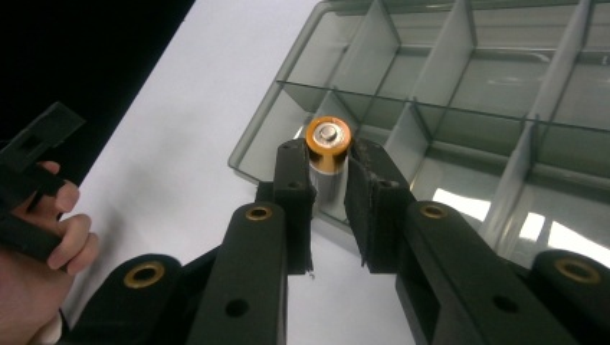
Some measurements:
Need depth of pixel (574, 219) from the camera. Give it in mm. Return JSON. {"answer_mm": 127}
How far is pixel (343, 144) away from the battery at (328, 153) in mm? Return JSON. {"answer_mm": 6}
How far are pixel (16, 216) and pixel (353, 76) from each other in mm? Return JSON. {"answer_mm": 295}
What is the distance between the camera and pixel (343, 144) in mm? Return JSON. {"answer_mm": 104}
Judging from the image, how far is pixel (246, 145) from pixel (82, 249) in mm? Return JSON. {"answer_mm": 200}
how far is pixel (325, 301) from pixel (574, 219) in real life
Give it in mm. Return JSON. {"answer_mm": 120}
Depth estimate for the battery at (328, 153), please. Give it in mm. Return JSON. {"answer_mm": 105}
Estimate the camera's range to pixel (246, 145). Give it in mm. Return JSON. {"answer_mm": 200}
